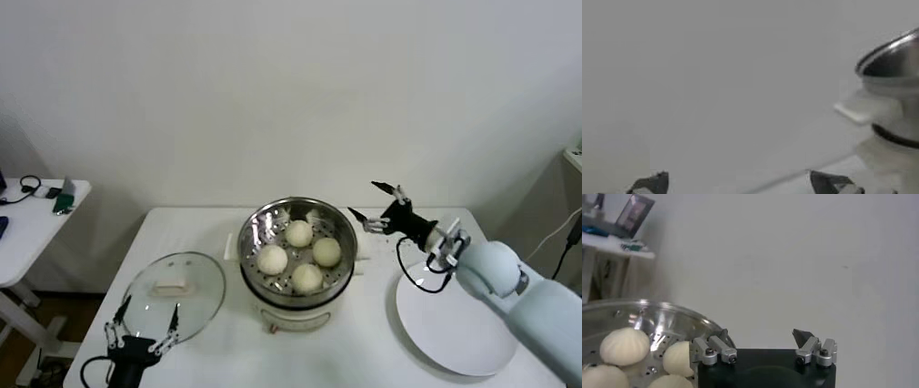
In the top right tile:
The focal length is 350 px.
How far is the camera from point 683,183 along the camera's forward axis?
28.68 inches

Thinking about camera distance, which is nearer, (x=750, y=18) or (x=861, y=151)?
(x=861, y=151)

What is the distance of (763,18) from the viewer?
67.9 cm

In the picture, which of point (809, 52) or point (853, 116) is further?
point (809, 52)

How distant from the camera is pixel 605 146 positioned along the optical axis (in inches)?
27.67

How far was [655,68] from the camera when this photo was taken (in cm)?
68.2

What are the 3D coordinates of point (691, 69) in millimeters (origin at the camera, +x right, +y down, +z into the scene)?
(-117, -54, 687)

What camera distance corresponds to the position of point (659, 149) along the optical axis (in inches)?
28.02

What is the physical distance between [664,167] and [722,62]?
0.246 metres

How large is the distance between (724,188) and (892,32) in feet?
1.491

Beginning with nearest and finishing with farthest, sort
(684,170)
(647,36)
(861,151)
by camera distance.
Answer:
(861,151) < (647,36) < (684,170)

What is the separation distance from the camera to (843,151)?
2.429 feet

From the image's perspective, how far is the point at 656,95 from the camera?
2.269 feet

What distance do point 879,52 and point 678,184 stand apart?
0.470m

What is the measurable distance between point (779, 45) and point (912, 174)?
1.228 ft

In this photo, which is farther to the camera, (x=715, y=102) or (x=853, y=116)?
(x=715, y=102)

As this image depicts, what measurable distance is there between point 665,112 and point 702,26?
0.186 m

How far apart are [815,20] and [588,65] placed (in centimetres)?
44.8

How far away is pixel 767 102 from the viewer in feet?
2.328

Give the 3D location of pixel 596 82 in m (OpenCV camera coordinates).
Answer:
(-0.306, -0.029, 0.679)

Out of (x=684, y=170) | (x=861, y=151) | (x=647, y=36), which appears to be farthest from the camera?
(x=684, y=170)

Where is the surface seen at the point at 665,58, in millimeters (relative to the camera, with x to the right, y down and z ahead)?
(-167, -75, 680)

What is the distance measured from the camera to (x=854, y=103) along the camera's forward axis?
397mm
